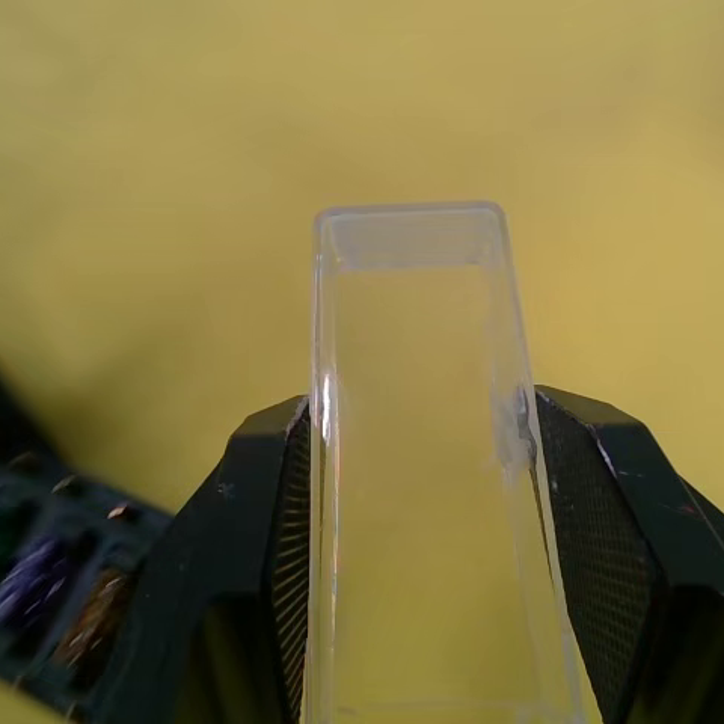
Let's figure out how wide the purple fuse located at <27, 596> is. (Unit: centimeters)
1.3 centimeters
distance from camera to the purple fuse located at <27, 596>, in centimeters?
13.2 centimeters
